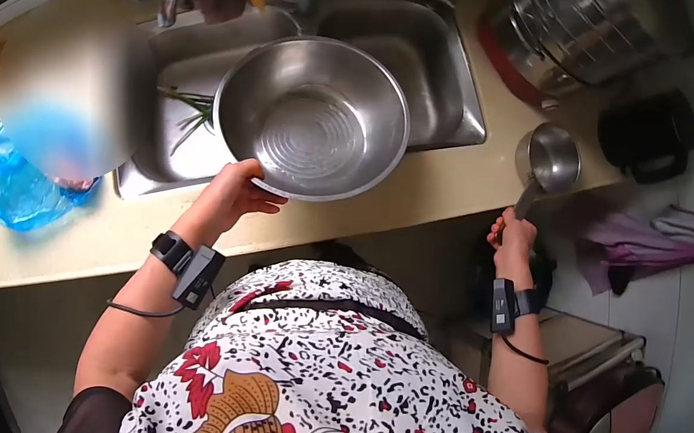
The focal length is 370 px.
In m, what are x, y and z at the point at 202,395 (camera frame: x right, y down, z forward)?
(-0.089, 0.114, 0.197)

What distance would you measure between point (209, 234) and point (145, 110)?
43.8cm

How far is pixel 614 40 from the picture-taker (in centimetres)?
40.2

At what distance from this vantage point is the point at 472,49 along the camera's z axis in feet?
2.187

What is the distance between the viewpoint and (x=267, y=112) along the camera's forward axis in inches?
22.50

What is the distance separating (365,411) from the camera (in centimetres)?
21.4

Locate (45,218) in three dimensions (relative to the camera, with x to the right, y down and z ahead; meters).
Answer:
(-0.564, 0.006, 0.514)

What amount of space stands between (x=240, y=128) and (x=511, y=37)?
1.833 feet

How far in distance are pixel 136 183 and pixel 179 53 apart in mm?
340

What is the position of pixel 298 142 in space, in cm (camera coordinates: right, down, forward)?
(-7.6, -11.7, 56.5)

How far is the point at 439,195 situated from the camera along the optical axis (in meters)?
0.647

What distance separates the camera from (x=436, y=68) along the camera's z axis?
0.773 meters

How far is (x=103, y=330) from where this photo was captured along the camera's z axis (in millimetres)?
313

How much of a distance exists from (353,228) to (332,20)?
16.84 inches

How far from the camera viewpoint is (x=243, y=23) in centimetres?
65.8

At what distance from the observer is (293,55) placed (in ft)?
1.555

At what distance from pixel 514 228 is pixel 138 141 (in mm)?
722

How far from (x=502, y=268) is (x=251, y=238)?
1.337ft
